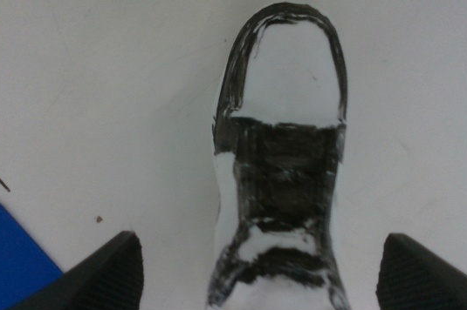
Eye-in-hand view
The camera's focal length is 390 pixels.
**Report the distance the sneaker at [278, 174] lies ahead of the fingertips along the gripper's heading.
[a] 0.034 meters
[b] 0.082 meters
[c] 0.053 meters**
[a]

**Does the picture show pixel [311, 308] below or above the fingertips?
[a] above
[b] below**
[b]

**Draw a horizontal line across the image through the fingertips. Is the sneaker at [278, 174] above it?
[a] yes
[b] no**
[a]

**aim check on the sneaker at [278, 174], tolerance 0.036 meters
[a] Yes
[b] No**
[a]

